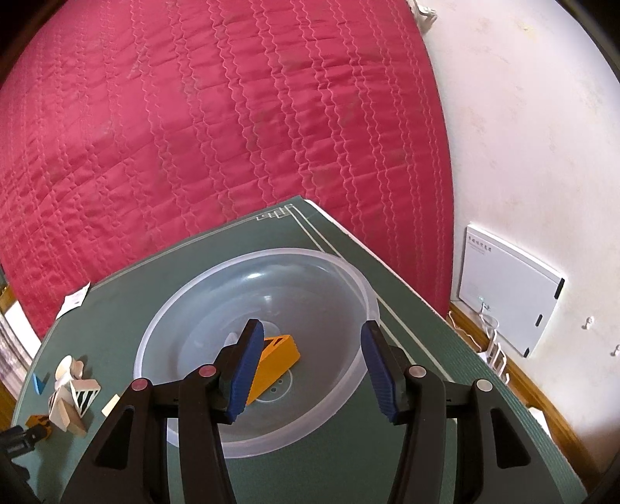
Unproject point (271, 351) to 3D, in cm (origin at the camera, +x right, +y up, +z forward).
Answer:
(-2.7, -6.2, 15.8)

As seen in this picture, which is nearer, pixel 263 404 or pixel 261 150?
pixel 263 404

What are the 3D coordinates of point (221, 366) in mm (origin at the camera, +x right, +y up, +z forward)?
(-33, -39, 79)

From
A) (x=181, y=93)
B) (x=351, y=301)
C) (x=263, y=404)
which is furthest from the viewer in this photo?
(x=181, y=93)

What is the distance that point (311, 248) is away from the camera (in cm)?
33.3

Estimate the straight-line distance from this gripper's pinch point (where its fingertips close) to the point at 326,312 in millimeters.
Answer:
92

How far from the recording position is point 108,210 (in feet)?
1.391

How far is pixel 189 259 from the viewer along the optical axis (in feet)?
1.338

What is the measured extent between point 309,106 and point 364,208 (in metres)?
0.292

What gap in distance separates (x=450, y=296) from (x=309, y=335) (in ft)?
2.907

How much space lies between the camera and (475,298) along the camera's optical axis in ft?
2.343

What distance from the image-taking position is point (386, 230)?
63.7 centimetres

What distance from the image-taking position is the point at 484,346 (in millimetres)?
699

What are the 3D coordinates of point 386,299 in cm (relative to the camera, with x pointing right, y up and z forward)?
(7.2, -3.5, 21.5)

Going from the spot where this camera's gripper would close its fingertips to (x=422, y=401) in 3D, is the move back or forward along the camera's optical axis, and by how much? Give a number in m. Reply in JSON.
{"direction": "back", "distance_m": 0.071}

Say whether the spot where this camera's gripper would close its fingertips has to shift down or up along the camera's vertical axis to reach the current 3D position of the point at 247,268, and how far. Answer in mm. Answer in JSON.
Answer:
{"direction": "up", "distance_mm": 29}

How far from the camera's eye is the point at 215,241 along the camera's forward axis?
1.459 ft

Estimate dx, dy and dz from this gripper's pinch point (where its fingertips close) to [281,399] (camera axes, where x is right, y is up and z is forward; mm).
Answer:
(-22, -62, 22)

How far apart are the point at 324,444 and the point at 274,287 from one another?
0.579 feet

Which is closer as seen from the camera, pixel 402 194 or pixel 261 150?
pixel 261 150

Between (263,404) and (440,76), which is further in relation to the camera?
(440,76)

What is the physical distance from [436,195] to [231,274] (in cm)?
64.2

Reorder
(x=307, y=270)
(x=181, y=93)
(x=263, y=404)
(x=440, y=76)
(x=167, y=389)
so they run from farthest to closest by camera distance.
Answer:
(x=440, y=76) → (x=181, y=93) → (x=307, y=270) → (x=263, y=404) → (x=167, y=389)

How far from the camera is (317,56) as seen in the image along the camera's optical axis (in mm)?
404

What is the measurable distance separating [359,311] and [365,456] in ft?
0.363

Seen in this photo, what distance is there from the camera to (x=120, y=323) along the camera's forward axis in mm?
280

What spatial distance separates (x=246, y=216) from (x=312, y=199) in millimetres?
161
